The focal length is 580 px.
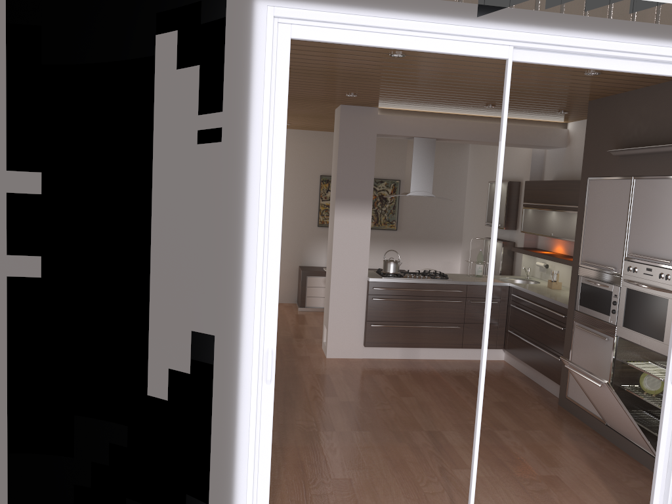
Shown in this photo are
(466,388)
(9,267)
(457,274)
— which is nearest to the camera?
(9,267)

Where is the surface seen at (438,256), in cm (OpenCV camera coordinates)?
(167, 7, 945)

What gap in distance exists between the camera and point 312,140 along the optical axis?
894 centimetres

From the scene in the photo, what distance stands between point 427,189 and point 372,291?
1.26 m

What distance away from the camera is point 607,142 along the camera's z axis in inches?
185

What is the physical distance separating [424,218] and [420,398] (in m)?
4.54

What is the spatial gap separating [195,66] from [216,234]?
732mm

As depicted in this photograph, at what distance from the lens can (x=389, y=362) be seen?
6287 millimetres

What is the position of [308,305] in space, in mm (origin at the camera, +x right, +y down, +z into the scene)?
(-416, 797, 8673)

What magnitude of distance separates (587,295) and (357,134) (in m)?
2.74

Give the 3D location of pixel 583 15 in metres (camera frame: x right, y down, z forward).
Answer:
(1.16, -1.11, 2.74)

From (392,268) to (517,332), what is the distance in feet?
4.90

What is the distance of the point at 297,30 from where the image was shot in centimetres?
258

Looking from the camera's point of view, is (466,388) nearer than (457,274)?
Yes

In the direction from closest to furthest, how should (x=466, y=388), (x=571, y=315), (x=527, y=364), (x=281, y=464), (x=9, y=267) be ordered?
(x=9, y=267) → (x=281, y=464) → (x=571, y=315) → (x=466, y=388) → (x=527, y=364)

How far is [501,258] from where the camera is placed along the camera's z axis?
7.26 metres

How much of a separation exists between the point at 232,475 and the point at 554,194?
4.61m

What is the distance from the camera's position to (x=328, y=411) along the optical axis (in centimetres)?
480

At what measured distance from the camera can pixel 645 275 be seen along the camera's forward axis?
419cm

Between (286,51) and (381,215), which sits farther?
(381,215)

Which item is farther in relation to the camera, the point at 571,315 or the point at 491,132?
the point at 491,132

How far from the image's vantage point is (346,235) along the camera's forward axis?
6.20 metres

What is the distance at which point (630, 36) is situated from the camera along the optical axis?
2780 mm
